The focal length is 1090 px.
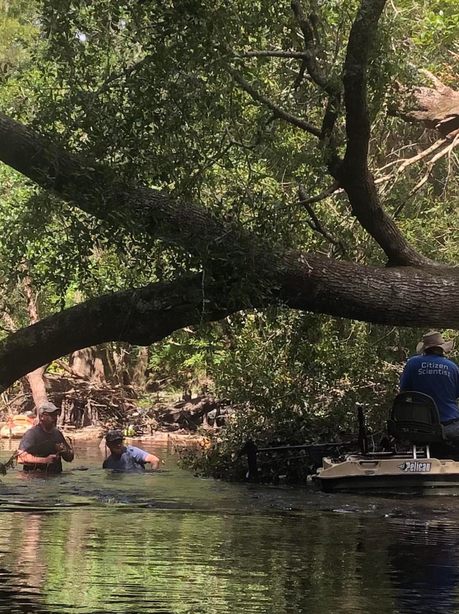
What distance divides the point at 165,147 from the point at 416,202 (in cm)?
717

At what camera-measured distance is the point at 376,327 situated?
1479cm

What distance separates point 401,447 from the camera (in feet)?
47.3

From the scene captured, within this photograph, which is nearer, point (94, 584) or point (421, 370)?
point (94, 584)

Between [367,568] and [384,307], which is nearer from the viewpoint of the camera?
[367,568]

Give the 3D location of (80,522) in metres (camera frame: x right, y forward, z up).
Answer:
(-1.44, 10.61, -2.08)

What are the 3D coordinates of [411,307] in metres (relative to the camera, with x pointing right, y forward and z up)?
(2.01, 12.09, -0.01)

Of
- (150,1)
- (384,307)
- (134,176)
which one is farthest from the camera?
(384,307)

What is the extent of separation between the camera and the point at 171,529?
1013 cm

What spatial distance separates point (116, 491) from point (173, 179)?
16.5 feet

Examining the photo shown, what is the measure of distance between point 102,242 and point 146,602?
4670 millimetres

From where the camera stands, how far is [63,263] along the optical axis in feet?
34.8

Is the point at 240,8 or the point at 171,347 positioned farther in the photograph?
the point at 171,347

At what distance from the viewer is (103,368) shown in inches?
1226

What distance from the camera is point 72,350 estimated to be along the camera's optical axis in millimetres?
12024

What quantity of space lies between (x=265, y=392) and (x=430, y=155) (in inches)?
194

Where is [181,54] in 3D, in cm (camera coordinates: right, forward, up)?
(-40, 920, 213)

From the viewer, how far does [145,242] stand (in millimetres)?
10458

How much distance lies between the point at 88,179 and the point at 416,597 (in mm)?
4840

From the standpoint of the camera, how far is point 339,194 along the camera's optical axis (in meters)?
14.3

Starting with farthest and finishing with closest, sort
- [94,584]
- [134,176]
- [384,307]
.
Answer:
[384,307]
[134,176]
[94,584]

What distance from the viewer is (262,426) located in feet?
51.4

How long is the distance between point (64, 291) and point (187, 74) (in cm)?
247
